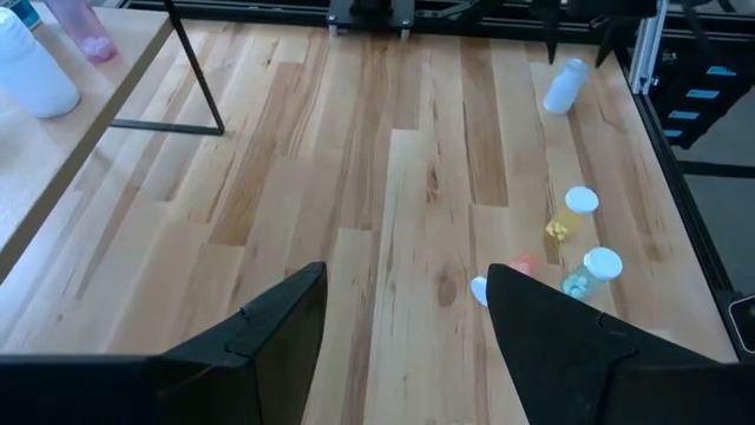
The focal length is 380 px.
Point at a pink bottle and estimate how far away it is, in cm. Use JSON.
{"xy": [79, 31], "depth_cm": 28.2}
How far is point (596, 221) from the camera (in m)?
0.398
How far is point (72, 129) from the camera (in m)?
0.257
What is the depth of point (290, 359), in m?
0.074
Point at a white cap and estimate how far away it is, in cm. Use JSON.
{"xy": [604, 265], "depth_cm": 30.4}
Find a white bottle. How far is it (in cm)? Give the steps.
Pixel: (562, 95)
Opposite edges: (553, 112), (580, 59)
Size in pixels = sqrt((580 - 553)^2 + (112 - 59)^2) = 59 px
True size: about 6.7 cm
Depth = focal length * true size / size in pixels = 380 * 6.7 / 59 = 43.2 cm
